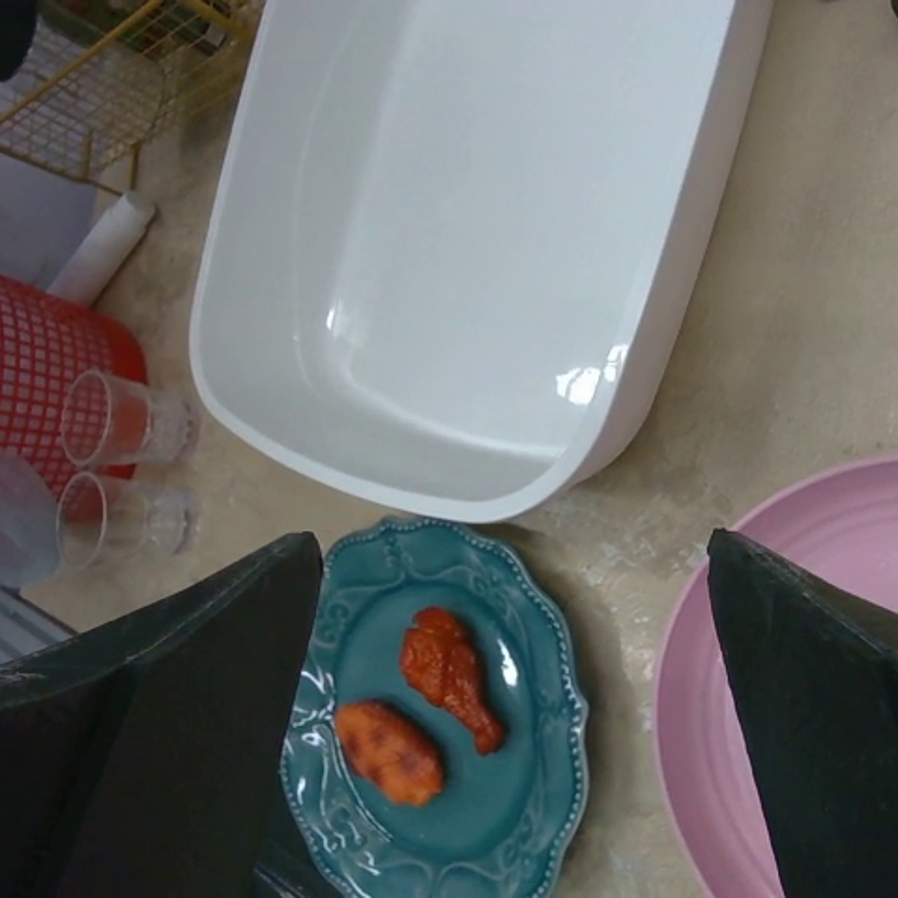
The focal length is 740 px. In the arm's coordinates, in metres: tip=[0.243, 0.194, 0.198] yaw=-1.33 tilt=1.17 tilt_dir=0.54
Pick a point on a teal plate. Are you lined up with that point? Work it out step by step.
Teal plate: pixel (491, 837)
Going straight down, the gripper lands at: (776, 577)
Gap right in the picture ~ -0.137 m
Gap up in the picture ~ -0.119 m
Picture right, in the arm's axes = (cos(yaw), sin(yaw)) = (cos(-1.33), sin(-1.33)) = (0.238, -0.971)
Picture up, in the arm's axes = (-sin(yaw), cos(yaw)) = (0.971, 0.238)
Move = gap right * picture right + gap up * picture up = -0.137 * (0.238, -0.971) + (-0.119) * (0.971, 0.238) = (-0.148, 0.105) m
Goal = tip + move = (0.243, 0.194) + (-0.148, 0.105) = (0.095, 0.299) m
Distance to move = sqrt((-0.148)**2 + 0.105**2) = 0.181 m
Lined up (within 0.02 m)? 0.181 >= 0.02, so no
